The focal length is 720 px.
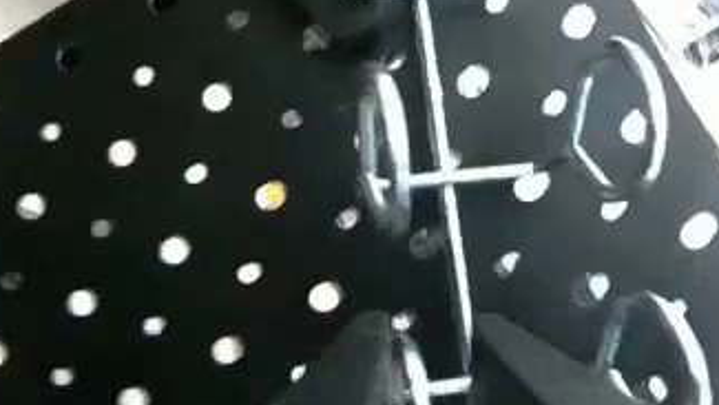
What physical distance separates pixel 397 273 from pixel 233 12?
2.57 inches

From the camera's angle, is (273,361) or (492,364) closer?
(492,364)

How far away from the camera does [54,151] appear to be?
0.518ft

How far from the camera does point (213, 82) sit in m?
0.154

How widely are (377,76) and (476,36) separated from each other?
0.023m

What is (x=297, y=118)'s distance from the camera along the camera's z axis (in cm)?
15.4

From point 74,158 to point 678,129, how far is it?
129mm

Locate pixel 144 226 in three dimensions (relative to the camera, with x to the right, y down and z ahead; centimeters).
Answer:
(-4.8, 0.5, 15.8)

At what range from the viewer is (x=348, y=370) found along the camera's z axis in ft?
0.263

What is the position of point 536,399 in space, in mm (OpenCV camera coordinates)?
(19, 21, 74)

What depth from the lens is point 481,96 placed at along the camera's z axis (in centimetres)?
15.0

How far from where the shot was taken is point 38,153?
158mm

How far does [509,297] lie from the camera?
0.485ft

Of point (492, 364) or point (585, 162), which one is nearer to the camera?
point (492, 364)

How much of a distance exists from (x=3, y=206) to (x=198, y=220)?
46 millimetres

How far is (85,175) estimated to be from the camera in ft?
0.517

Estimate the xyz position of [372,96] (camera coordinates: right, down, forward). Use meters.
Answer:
(0.003, -0.022, 0.150)

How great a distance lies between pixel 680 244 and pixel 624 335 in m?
0.022

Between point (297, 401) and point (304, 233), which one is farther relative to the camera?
point (304, 233)

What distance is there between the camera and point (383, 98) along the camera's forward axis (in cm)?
14.9
